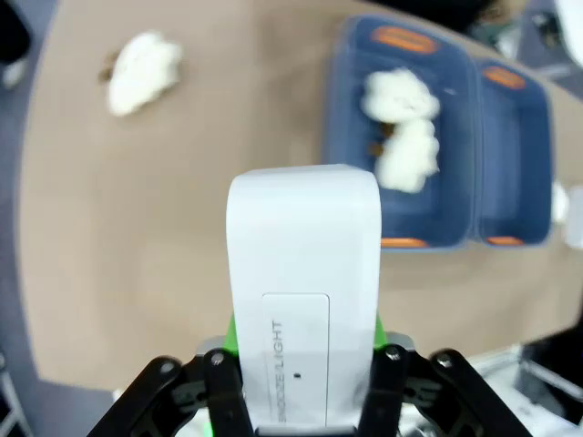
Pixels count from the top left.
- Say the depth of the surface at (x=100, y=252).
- Measured from the camera, the surface at (x=100, y=252) is 377 mm away.
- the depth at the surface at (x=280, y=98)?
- The surface at (x=280, y=98) is at a depth of 409 mm.
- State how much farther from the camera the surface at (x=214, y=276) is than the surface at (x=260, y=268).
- The offset in depth of the surface at (x=214, y=276) relative to the surface at (x=260, y=268) is 319 mm.
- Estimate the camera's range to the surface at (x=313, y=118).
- The distance between the lens and the surface at (x=313, y=118) is 421 mm.
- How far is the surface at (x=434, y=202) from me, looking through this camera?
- In this image, the depth of the surface at (x=434, y=202) is roughly 461 mm.
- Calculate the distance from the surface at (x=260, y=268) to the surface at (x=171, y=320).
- The actual distance between the surface at (x=260, y=268) and the surface at (x=171, y=320) is close to 365 mm.
